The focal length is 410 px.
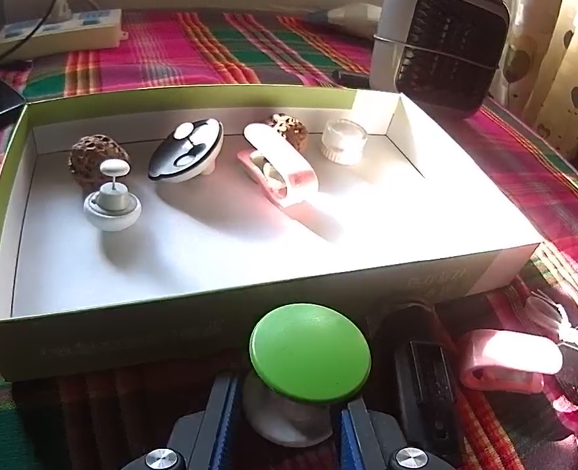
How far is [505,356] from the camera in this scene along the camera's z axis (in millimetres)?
139

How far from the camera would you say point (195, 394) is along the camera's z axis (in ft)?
0.421

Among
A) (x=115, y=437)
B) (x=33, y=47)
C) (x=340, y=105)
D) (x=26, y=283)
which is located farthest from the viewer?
(x=33, y=47)

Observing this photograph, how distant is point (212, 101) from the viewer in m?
0.225

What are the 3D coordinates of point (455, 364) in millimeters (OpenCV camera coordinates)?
(72, 54, 158)

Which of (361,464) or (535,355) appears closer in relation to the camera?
(361,464)

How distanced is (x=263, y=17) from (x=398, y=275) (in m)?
0.484

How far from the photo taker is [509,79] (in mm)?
470

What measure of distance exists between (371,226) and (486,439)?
0.120m

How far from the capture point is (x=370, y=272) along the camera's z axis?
0.137 meters

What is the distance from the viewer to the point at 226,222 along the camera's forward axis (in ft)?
0.625

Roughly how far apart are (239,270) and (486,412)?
122 millimetres

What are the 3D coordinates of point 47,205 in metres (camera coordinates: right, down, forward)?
(-0.119, -0.017, 0.175)

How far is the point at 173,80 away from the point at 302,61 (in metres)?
0.151

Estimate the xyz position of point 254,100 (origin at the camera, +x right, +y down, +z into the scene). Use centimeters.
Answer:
(-2.0, -8.1, 23.4)

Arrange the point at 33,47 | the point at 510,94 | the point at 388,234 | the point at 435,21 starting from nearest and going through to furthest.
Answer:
1. the point at 388,234
2. the point at 435,21
3. the point at 33,47
4. the point at 510,94

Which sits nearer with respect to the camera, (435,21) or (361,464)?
(361,464)

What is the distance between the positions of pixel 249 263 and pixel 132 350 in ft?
0.221

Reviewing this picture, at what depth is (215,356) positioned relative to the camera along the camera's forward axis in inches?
5.50

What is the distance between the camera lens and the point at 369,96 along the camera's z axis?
26.0 cm

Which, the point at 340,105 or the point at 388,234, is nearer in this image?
the point at 388,234

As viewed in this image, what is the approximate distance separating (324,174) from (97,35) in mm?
279

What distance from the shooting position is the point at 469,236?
220mm
